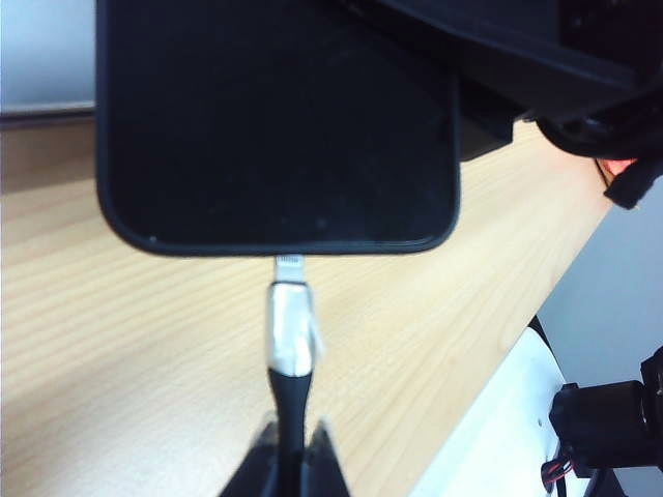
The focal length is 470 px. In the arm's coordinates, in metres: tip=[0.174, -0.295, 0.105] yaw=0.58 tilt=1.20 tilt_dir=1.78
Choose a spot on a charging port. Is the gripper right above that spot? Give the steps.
Charging port: at (288, 252)
Spot straight below the gripper: (130, 469)
Gap right in the picture ≈ -0.017 m (as if seen from straight overhead; perspective puts the point's pixel right of the landing spot)
Gap up in the picture ≈ 0.030 m
Picture right, in the arm's axes = (cos(yaw), sin(yaw)) = (cos(0.58), sin(0.58)) = (0.836, 0.548)
Picture up, in the arm's axes = (-sin(yaw), cos(yaw)) = (-0.548, 0.836)
Move = gap right · picture right + gap up · picture up = -0.017 · (0.836, 0.548) + 0.030 · (-0.548, 0.836) = (-0.031, 0.016) m
New position = tip + move = (0.174, -0.295) + (-0.031, 0.016) = (0.143, -0.279) m
Distance to move = √((-0.031)² + 0.016²) = 0.035 m
Lined up (within 0.02 m)? 0.035 ≥ 0.02, so no
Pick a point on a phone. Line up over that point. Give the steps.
Phone: at (281, 124)
Spot straight below the gripper: (130, 469)
Gap right in the picture ≈ -0.027 m (as if seen from straight overhead; perspective puts the point's pixel right of the landing spot)
Gap up in the picture ≈ 0.051 m
Picture right, in the arm's axes = (cos(yaw), sin(yaw)) = (cos(0.58), sin(0.58)) = (0.836, 0.548)
Picture up, in the arm's axes = (-sin(yaw), cos(yaw)) = (-0.548, 0.836)
Move = gap right · picture right + gap up · picture up = -0.027 · (0.836, 0.548) + 0.051 · (-0.548, 0.836) = (-0.051, 0.028) m
New position = tip + move = (0.174, -0.295) + (-0.051, 0.028) = (0.123, -0.267) m
Distance to move = √((-0.051)² + 0.028²) = 0.058 m
Lined up to begin with (within 0.02 m)? 0.058 ≥ 0.02, so no
